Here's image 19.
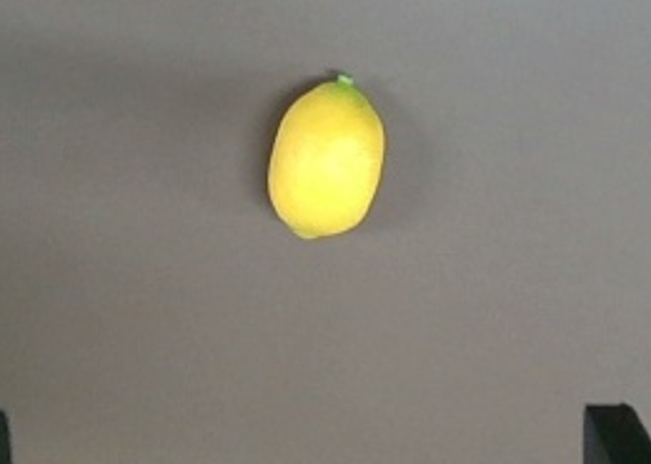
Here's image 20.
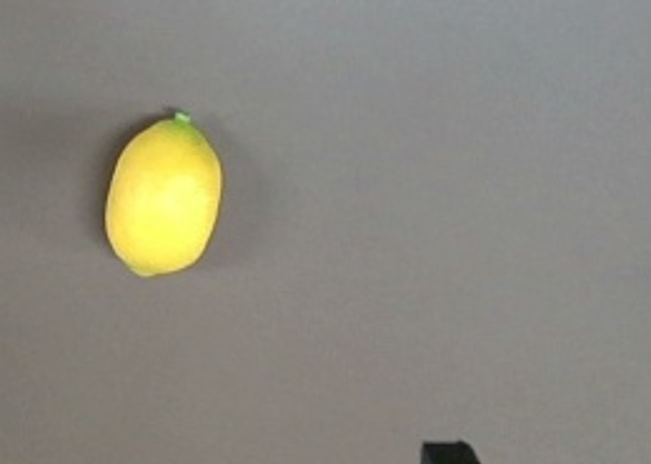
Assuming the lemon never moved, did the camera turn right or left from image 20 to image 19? left
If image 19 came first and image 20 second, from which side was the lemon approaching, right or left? right
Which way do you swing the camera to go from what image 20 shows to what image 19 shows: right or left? left
